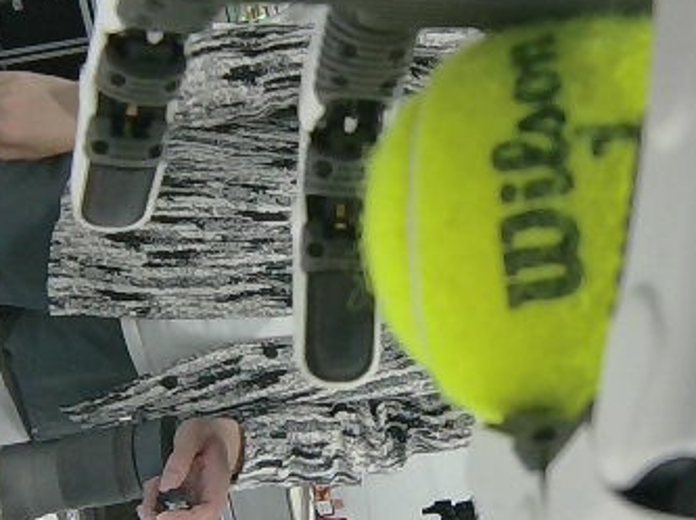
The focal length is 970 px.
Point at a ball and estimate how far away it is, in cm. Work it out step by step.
Position in the image: (500, 172)
Edges: (467, 408), (523, 28)
Span in the image = √((523 - 467)² + (408 - 28)²) = 384 px
Real span ≈ 4.3 cm
Depth = focal length · real span / span in the image = 970 · 4.3 / 384 = 10.9 cm
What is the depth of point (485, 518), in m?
0.109
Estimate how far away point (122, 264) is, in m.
1.025
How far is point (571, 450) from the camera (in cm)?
9.0
